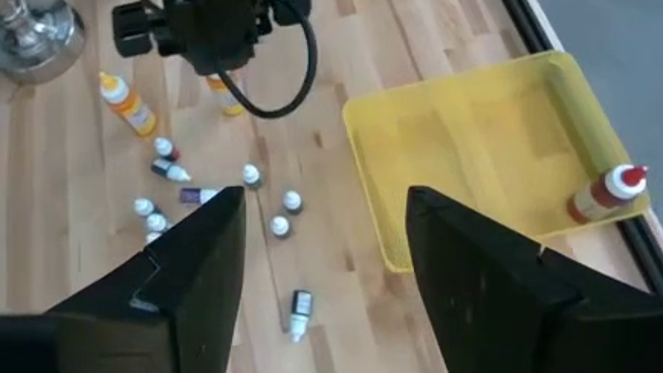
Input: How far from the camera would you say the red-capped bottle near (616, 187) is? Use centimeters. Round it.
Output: 44
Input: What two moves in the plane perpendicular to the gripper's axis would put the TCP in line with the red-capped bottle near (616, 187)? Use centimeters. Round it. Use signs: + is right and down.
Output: [+28, +15]
